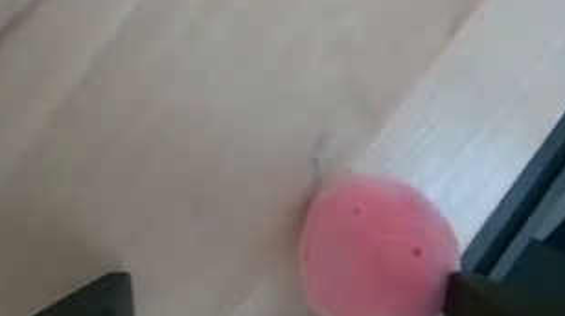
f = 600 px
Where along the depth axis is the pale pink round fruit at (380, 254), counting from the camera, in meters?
In camera coordinates, the pale pink round fruit at (380, 254) has a depth of 0.109m.
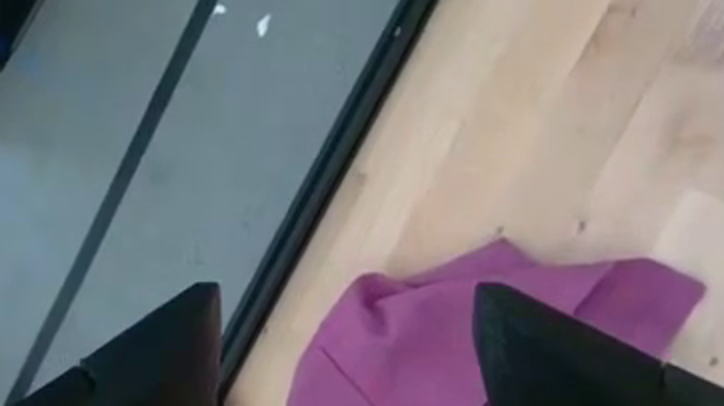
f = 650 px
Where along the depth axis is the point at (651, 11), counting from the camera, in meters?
In camera coordinates, the point at (651, 11) has a depth of 0.420m.
